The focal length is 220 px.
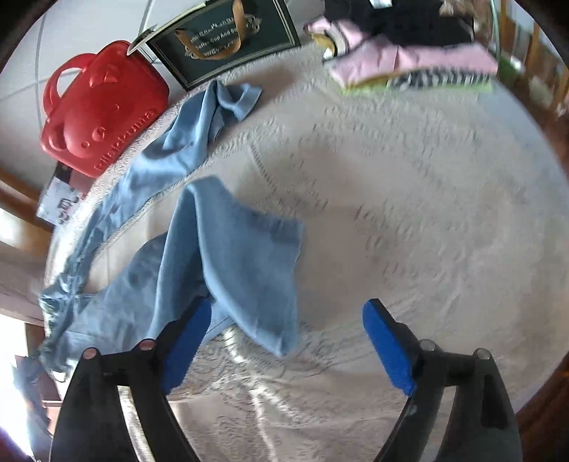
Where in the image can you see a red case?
(102, 112)

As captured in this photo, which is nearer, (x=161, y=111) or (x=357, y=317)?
(x=357, y=317)

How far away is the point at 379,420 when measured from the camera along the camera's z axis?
0.126 m

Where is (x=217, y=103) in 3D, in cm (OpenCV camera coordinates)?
(-10.1, -19.4, 28.6)

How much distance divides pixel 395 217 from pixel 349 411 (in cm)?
18.0

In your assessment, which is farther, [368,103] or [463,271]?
[368,103]

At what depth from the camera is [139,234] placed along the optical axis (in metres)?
0.291

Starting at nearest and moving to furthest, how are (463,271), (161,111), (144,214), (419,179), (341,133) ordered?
1. (463,271)
2. (419,179)
3. (341,133)
4. (144,214)
5. (161,111)

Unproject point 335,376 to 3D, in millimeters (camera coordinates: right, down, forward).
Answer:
(44, 123, 156)

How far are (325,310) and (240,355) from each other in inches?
3.59

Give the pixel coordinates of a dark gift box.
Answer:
[227,36]

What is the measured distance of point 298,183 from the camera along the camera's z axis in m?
0.227

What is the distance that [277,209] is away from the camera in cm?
22.4

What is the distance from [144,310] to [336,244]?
0.820 feet

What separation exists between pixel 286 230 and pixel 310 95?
20.4 cm

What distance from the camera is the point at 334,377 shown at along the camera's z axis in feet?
0.510

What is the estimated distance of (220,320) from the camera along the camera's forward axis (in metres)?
0.192

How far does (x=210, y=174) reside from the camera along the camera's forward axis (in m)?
0.275

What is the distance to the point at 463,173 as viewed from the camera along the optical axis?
0.172 metres
